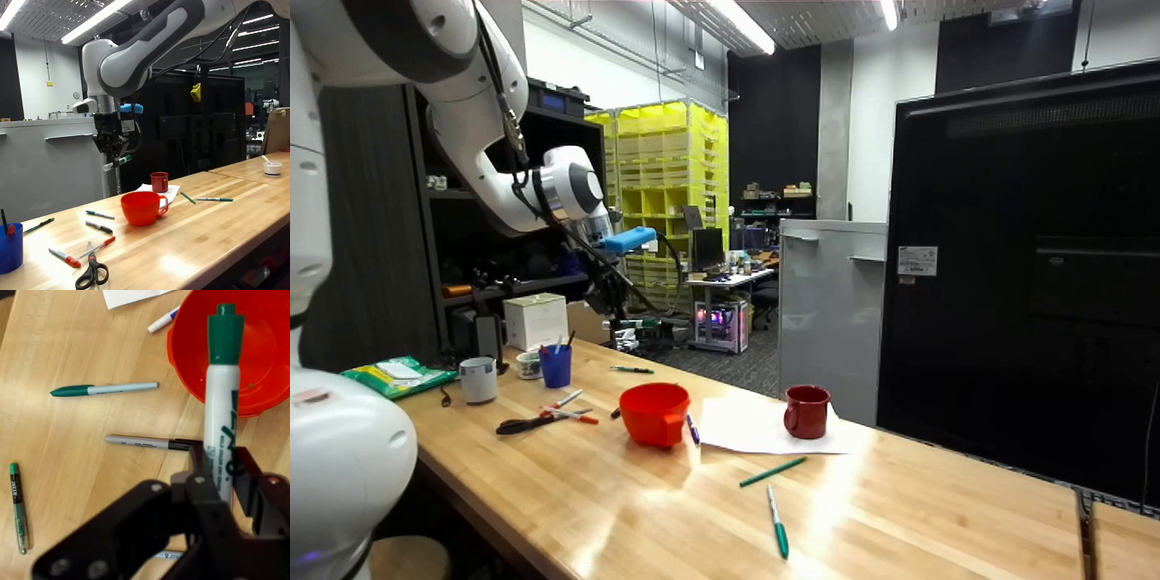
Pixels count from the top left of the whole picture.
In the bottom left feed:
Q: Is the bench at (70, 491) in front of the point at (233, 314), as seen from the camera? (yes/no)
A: no
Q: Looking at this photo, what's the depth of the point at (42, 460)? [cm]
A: 42.2cm
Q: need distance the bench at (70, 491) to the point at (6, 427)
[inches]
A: 5.0in
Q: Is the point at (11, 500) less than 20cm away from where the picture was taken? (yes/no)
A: no
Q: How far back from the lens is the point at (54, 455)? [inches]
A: 16.4in
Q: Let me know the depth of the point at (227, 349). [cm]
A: 14.2cm
